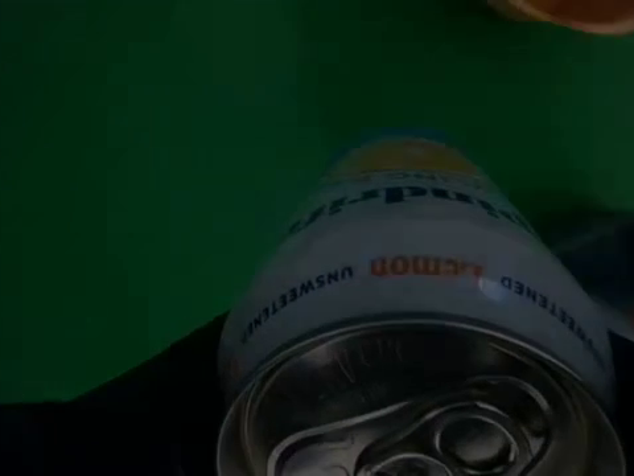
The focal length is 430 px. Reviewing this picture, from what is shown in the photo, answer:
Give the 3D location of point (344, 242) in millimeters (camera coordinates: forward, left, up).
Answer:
(68, -4, -1)

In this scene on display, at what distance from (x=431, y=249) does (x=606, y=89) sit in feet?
0.861

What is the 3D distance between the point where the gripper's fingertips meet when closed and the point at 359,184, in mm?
41

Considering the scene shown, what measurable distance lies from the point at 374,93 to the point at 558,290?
20.6cm

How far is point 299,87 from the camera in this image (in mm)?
249

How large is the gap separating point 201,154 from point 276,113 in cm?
5.1

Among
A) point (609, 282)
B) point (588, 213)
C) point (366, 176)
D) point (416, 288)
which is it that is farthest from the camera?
point (588, 213)

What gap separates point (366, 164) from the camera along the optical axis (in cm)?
9.0

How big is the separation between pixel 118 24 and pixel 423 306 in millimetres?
249

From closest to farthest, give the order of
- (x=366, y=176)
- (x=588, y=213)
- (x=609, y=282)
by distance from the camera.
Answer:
(x=366, y=176) → (x=609, y=282) → (x=588, y=213)

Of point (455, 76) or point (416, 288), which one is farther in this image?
point (455, 76)

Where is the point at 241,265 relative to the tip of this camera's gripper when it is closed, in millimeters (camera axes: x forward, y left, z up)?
(177, 66, 1)

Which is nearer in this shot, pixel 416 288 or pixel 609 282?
pixel 416 288

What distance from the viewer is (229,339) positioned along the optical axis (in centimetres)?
7.3

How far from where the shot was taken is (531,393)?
2.38 inches

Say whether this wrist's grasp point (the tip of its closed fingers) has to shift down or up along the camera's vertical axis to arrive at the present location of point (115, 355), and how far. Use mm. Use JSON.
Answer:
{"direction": "down", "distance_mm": 62}

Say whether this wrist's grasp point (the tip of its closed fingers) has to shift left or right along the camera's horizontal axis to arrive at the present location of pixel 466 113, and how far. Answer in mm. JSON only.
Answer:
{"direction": "right", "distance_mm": 73}

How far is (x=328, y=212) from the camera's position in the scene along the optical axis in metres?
0.077

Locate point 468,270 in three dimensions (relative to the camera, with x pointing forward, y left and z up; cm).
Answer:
(6.2, -2.2, -0.5)

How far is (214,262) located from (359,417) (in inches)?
9.10

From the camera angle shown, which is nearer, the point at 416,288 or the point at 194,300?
the point at 416,288

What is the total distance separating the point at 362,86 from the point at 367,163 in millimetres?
174

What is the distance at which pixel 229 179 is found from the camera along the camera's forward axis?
10.46 inches

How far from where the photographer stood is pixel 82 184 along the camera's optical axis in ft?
0.871

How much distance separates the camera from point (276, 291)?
0.228ft

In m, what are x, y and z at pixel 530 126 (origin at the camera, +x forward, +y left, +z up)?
(0.257, -0.132, 0.069)

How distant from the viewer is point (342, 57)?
9.57 inches
